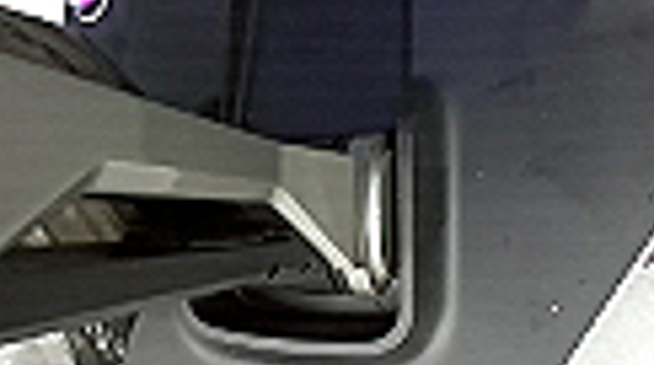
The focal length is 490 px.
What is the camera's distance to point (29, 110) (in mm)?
137

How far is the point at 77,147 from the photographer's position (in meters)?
0.149

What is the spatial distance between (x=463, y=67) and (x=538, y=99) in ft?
0.223

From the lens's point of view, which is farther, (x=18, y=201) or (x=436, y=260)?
(x=436, y=260)

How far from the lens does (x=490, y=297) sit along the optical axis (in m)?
0.382

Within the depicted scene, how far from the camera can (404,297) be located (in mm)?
389

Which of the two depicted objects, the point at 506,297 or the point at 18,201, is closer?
the point at 18,201

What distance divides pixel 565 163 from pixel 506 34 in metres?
0.119

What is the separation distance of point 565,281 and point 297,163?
0.242 metres

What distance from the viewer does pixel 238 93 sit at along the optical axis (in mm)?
514

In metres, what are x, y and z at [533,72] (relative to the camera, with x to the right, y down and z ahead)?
(0.171, -0.092, 0.393)

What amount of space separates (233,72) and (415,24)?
0.651 feet

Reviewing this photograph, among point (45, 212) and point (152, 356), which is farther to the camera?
point (152, 356)

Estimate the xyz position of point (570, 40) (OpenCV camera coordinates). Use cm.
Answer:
(20.0, -11.7, 38.5)

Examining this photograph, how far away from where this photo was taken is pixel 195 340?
1.590ft

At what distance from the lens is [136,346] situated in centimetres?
48.1

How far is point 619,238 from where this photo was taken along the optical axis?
360mm

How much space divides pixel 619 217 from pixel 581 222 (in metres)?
0.028

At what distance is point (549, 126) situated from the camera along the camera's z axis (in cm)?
38.5

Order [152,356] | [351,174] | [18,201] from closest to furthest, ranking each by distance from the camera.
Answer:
[18,201]
[351,174]
[152,356]

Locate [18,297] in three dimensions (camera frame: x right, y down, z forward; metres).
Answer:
(-0.087, 0.033, 0.144)

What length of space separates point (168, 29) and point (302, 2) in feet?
0.507

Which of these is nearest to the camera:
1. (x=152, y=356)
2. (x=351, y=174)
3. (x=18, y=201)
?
(x=18, y=201)
